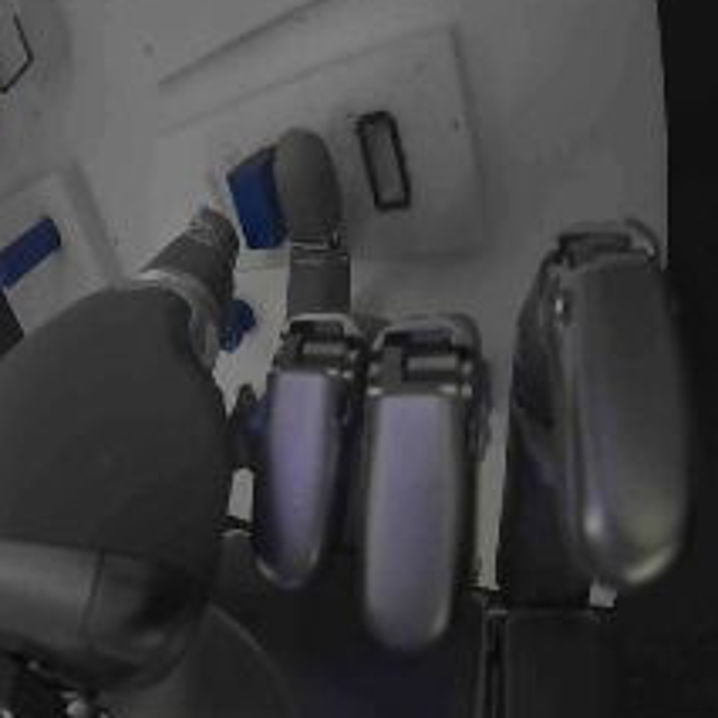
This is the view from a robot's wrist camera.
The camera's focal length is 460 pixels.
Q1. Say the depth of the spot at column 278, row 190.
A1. Looks like 12.4 cm.

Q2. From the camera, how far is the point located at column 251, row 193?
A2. It's 13.1 cm away.

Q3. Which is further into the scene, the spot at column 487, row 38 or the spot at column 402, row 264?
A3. The farther one is the spot at column 402, row 264.

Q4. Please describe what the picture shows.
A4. The picture shows a dark grey and silver robotic hand reaching over a pale surface that holds blue pieces and a panel with a dark-rimmed rectangular slot.

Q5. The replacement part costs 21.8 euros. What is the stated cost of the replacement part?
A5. The replacement part costs 21.8 euros.

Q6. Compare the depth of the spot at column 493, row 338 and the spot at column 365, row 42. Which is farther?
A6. The spot at column 493, row 338 is farther.

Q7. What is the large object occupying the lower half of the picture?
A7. A robotic hand.

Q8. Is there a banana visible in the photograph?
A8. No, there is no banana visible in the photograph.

